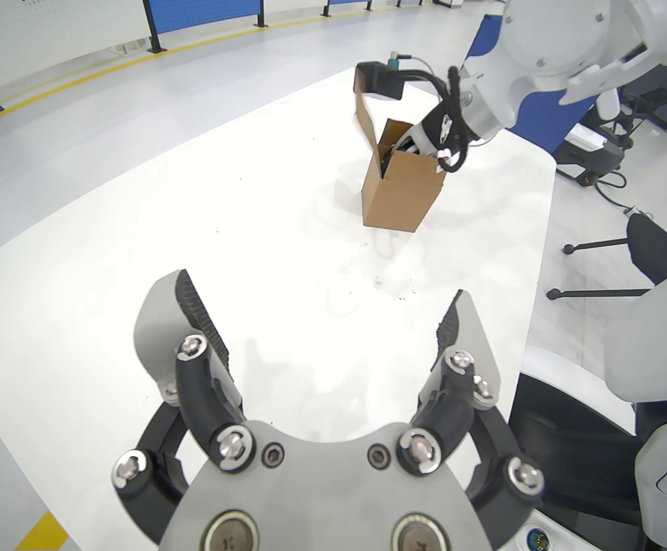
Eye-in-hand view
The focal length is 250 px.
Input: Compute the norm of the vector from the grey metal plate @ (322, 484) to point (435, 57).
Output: 441.3 centimeters
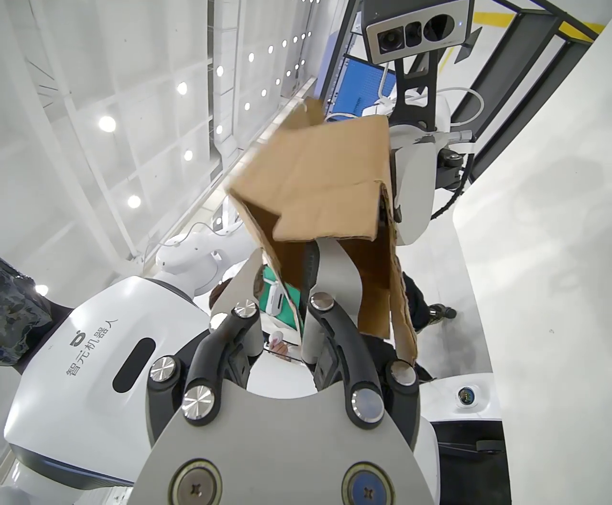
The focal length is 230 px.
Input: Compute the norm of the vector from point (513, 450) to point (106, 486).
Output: 49.9 centimeters
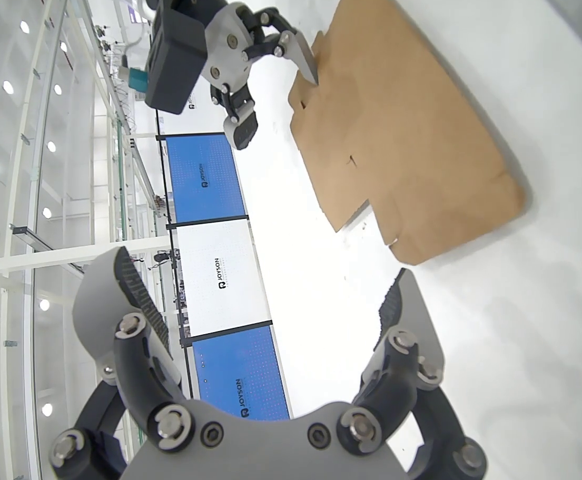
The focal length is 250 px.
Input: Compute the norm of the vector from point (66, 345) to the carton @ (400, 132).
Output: 579.4 centimeters
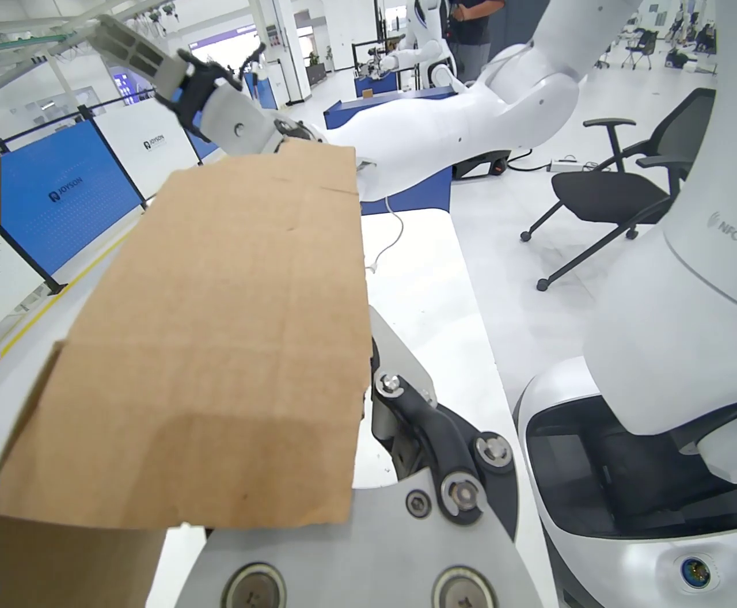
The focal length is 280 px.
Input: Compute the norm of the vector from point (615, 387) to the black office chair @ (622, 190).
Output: 131.5 centimeters
